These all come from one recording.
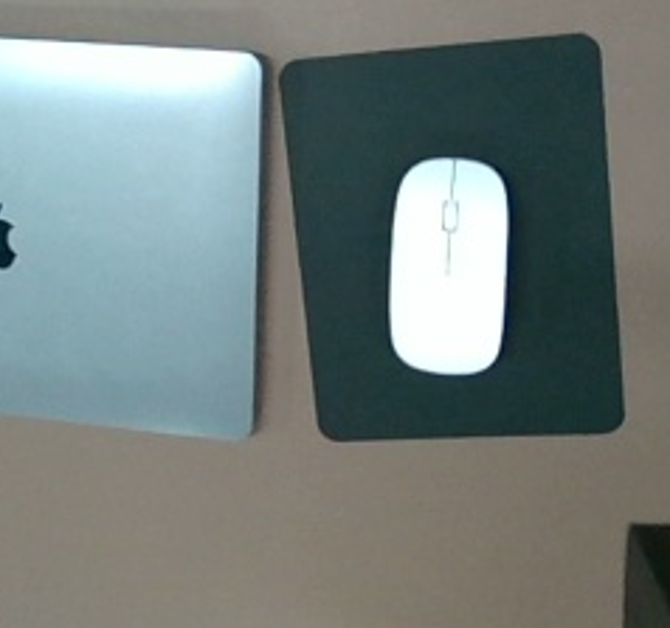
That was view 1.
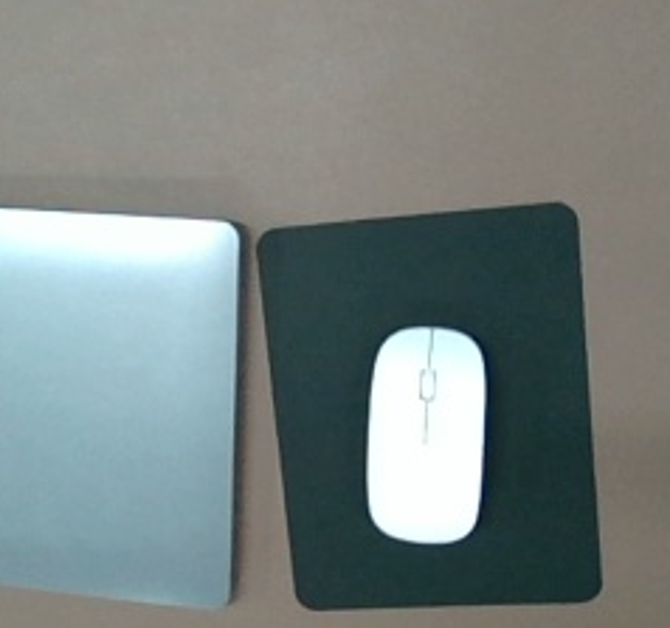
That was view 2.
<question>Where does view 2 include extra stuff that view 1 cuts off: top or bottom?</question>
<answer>top</answer>
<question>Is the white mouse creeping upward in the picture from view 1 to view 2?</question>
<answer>no</answer>
